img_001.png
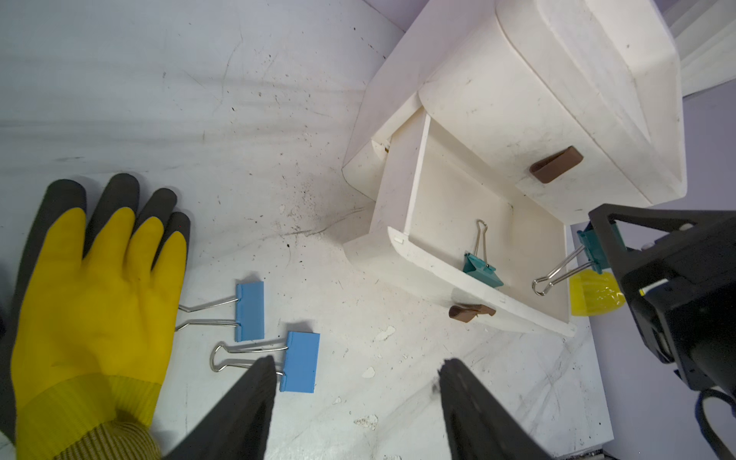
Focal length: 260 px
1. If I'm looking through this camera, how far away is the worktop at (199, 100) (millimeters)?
286 millimeters
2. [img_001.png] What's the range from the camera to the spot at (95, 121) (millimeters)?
235 millimeters
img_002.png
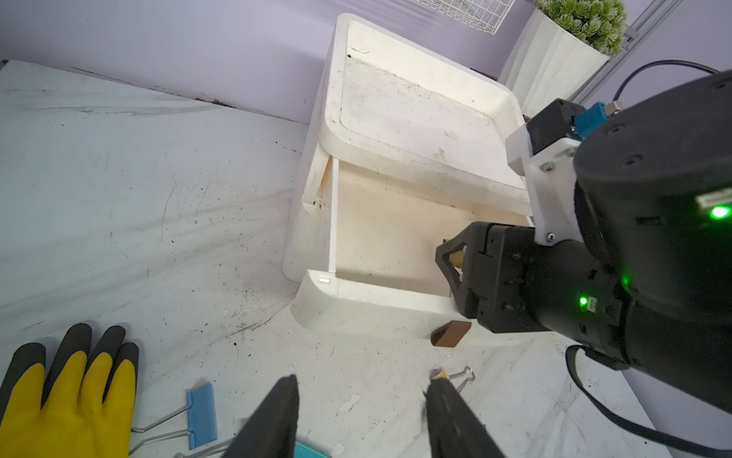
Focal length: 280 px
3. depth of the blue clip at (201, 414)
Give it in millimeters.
297 millimeters
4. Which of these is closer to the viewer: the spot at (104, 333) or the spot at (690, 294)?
the spot at (690, 294)
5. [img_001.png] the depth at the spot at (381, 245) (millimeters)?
198 millimeters
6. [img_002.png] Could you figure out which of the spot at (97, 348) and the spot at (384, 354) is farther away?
the spot at (384, 354)
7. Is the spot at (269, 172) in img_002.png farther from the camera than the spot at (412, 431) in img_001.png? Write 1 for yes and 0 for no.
1
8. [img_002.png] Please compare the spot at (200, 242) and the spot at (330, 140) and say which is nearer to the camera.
the spot at (330, 140)
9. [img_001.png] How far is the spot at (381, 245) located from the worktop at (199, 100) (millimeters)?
258 millimeters
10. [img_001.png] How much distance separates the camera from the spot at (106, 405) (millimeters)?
179 millimeters
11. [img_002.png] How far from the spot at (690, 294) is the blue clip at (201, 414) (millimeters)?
383 millimeters
